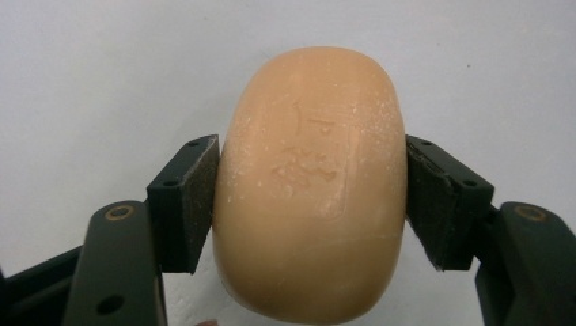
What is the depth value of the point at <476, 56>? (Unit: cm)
16.2cm.
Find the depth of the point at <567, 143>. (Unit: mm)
155mm.
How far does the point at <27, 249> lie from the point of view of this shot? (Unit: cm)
14.0cm.
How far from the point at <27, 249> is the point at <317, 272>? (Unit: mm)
148mm.
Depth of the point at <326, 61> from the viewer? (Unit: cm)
9.6cm.
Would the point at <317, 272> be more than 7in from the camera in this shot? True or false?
False.
